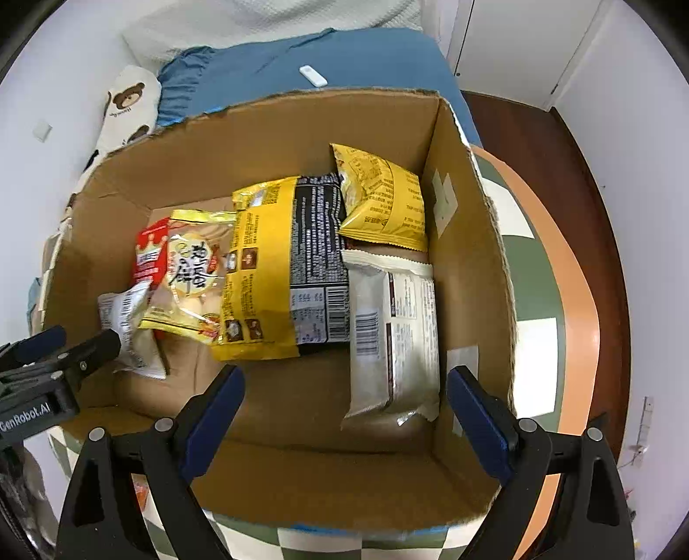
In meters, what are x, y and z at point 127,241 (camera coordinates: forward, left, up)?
(0.218, 0.232, 0.045)

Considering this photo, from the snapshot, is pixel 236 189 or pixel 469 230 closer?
pixel 469 230

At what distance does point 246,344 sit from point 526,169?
1.49 metres

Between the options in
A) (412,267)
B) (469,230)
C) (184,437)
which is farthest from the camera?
(412,267)

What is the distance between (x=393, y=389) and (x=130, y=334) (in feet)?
0.66

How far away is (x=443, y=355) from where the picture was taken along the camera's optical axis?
0.15 m

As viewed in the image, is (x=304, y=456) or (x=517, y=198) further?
(x=517, y=198)

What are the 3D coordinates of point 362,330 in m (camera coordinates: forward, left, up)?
(0.155, -0.011, -0.029)

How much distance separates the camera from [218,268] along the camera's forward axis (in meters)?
0.19

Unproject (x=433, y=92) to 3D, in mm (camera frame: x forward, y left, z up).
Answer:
(142, -60, 126)

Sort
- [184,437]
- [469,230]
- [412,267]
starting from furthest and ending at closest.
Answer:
[412,267]
[469,230]
[184,437]

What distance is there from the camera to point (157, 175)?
19.9cm

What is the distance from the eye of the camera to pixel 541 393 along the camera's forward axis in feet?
0.48

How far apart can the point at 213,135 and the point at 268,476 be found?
0.23 metres

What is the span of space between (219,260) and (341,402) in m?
0.14

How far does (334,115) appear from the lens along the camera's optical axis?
0.16 metres

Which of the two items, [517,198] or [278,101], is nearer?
[278,101]

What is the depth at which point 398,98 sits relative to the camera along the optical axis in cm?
14.7

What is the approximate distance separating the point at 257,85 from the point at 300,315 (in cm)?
92.7

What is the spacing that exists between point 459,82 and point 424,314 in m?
1.69

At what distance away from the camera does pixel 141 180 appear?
0.656 ft

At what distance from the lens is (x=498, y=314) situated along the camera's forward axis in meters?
0.10

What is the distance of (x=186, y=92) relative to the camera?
2.395ft
